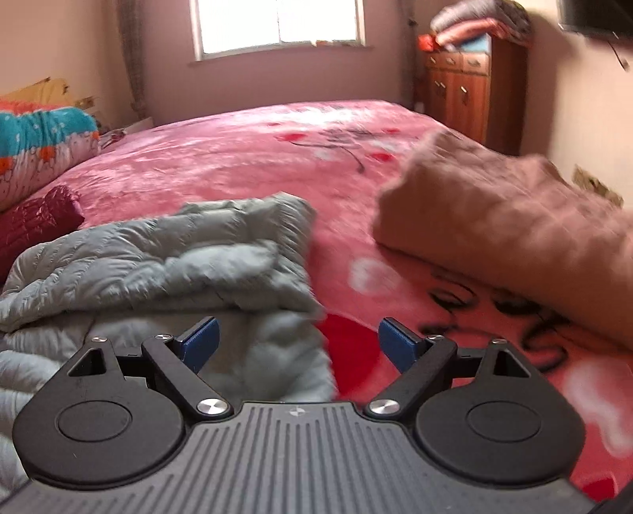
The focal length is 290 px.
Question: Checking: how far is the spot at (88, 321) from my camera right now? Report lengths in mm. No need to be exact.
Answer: 206 mm

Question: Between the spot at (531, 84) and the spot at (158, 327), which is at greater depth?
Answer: the spot at (531, 84)

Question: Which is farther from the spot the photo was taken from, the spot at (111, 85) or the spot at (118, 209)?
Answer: the spot at (111, 85)

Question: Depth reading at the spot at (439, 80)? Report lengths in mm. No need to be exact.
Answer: 1645 mm

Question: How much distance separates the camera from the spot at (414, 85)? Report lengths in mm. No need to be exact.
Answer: 2036 mm

